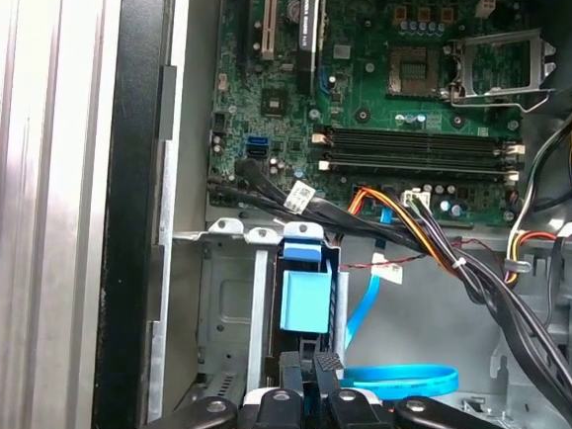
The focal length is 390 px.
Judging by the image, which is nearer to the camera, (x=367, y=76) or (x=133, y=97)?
(x=133, y=97)

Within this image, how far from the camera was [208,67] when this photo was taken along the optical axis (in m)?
0.302

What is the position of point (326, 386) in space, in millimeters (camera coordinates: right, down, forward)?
(13, 57, 129)

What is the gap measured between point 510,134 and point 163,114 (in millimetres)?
271

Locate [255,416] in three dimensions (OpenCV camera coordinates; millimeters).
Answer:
(-8, 55, 105)

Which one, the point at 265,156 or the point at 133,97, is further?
the point at 265,156

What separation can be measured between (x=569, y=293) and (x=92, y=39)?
0.417 meters

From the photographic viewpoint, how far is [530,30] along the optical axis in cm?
28.9

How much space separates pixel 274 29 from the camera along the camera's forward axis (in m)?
0.303

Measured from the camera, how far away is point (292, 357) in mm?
153

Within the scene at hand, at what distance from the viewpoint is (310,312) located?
17.1 centimetres

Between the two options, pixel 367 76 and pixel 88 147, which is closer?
pixel 367 76

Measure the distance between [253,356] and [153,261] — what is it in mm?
61

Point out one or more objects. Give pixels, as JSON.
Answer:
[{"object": "blue data cable", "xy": [403, 378]}]

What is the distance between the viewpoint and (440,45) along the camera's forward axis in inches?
12.28

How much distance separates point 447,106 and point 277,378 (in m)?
0.248

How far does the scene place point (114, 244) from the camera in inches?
6.22

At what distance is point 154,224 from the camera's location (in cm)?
16.2
